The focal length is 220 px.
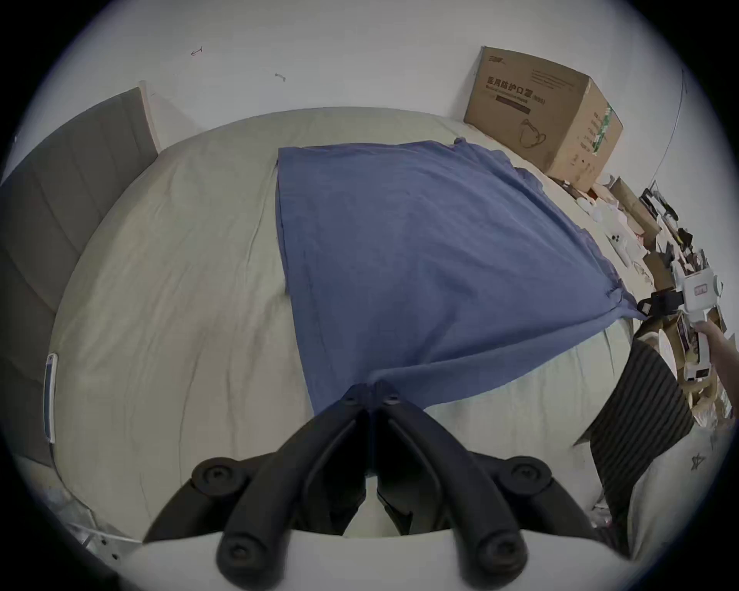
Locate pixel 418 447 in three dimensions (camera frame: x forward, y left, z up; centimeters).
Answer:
(6.0, -1.6, -5.0)

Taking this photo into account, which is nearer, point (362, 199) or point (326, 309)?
point (326, 309)

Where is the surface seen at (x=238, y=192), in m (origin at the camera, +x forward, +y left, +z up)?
(0.269, 0.198, 0.158)

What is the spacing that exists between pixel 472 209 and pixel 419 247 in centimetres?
14.2

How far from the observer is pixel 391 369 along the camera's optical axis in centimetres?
15.1

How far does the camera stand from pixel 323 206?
0.25 m

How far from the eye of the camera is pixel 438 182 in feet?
1.03

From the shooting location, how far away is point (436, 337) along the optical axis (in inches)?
6.82

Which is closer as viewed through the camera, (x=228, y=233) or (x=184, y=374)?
(x=184, y=374)

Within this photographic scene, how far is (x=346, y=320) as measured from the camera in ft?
0.57

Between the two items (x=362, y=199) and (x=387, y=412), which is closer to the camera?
(x=387, y=412)

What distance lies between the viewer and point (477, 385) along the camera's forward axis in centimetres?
15.6

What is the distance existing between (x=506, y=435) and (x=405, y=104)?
120.3cm

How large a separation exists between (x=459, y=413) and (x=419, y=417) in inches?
3.88

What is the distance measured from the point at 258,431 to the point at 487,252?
287 millimetres

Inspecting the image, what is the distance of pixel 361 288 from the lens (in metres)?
0.19

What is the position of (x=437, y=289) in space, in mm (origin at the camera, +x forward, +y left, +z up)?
(199, -63, 6)

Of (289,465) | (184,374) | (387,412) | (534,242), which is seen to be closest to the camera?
(289,465)

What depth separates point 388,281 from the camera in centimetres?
19.8

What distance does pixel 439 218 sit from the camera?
0.845 feet

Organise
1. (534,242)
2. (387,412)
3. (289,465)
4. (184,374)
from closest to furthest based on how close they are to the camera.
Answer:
1. (289,465)
2. (387,412)
3. (184,374)
4. (534,242)

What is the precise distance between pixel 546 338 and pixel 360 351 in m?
0.20

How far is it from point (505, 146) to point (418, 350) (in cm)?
102.6
